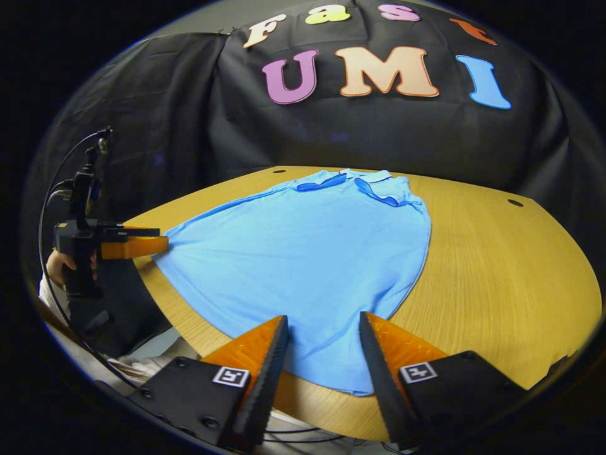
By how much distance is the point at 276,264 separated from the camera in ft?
0.760

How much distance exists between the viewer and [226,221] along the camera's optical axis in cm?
36.2

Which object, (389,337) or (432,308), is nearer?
(389,337)

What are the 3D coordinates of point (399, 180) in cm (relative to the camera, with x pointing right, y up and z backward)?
(25.3, 14.5, -48.0)

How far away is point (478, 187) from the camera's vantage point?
487 mm

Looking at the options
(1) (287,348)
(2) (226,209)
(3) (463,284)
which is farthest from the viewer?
(2) (226,209)

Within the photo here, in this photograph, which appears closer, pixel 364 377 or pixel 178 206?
pixel 364 377

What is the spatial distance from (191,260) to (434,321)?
0.296 metres

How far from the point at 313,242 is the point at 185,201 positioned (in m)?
0.489

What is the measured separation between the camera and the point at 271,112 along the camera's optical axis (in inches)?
30.68

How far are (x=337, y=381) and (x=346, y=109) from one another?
832 millimetres

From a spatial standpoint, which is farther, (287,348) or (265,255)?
(265,255)

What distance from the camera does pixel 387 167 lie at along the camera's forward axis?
680 mm

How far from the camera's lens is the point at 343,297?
17.3cm

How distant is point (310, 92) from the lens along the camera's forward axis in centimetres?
64.5

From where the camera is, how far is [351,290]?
0.591ft

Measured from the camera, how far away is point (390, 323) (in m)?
0.113

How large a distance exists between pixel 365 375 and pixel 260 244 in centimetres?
22.4

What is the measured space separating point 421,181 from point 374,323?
581 mm

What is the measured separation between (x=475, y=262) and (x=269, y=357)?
9.96 inches

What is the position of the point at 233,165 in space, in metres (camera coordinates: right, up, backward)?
(-0.383, 0.376, -1.004)

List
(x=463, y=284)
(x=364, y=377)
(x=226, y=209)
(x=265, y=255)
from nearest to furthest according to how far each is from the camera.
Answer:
(x=364, y=377)
(x=463, y=284)
(x=265, y=255)
(x=226, y=209)

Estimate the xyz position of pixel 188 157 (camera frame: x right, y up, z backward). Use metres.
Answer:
(-0.574, 0.389, -0.826)
